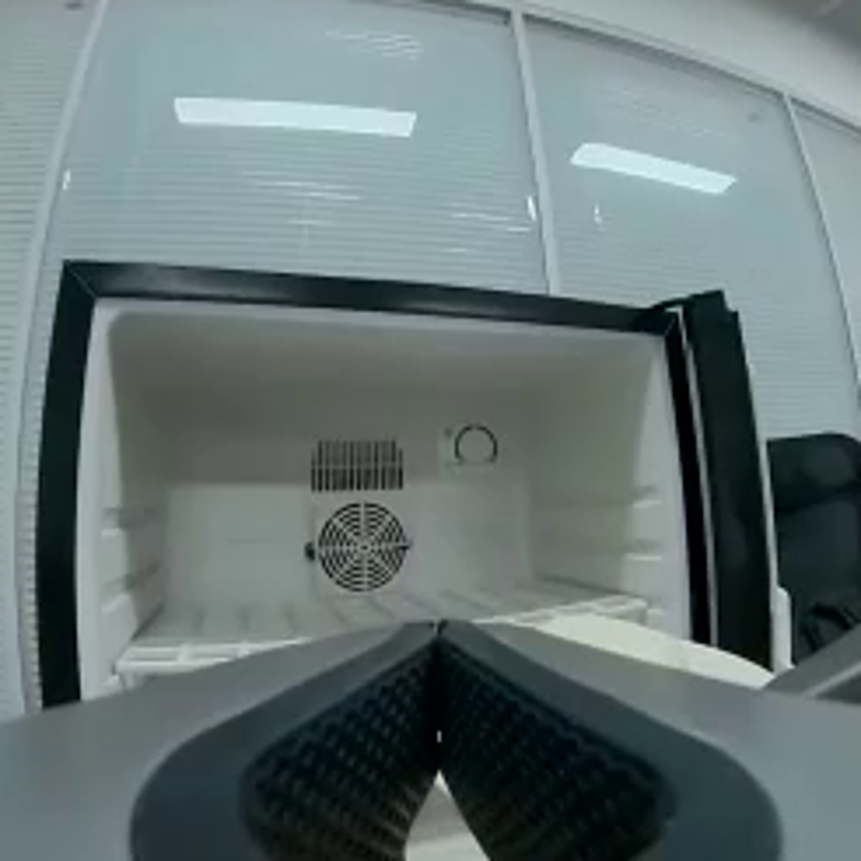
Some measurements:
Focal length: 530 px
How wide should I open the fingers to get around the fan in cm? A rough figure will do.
8 cm

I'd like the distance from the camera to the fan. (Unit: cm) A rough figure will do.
44 cm

